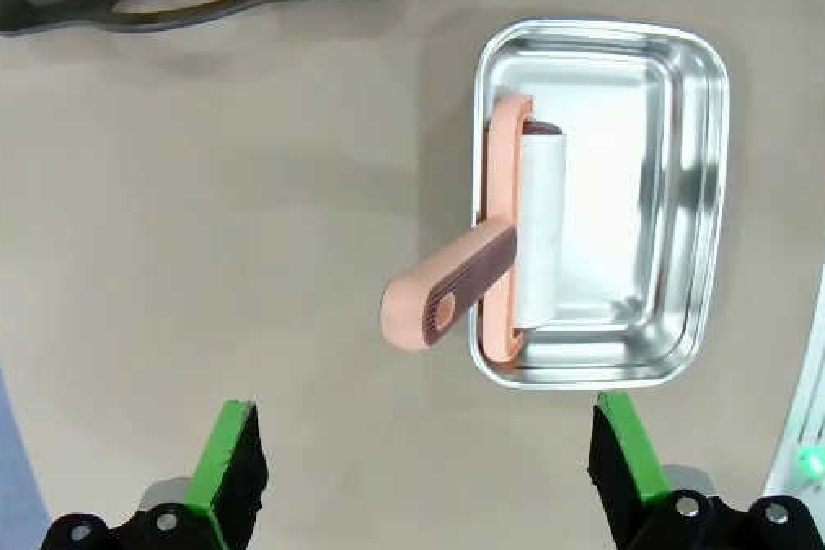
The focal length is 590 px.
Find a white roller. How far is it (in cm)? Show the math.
Position in the image: (543, 152)
Edge pixels: (534, 328), (545, 124)
Span in the image = sqrt((545 - 534)^2 + (328 - 124)^2) = 204 px
True span ≈ 10.3 cm
Depth = focal length * true span / span in the image = 590 * 10.3 / 204 = 29.8 cm
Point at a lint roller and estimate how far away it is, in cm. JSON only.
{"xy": [504, 261], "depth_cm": 25.6}
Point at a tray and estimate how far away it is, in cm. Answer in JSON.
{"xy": [638, 95], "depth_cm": 31.3}
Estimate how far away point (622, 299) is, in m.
0.343
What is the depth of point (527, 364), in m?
0.314
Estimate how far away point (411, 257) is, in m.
0.340
